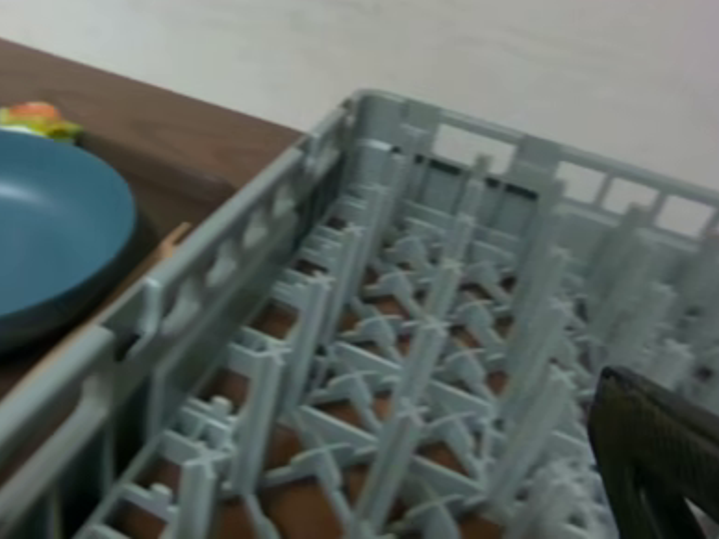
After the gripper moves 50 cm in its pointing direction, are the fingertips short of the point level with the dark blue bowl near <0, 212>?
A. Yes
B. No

B

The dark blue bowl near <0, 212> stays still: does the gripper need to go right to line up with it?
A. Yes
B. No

B

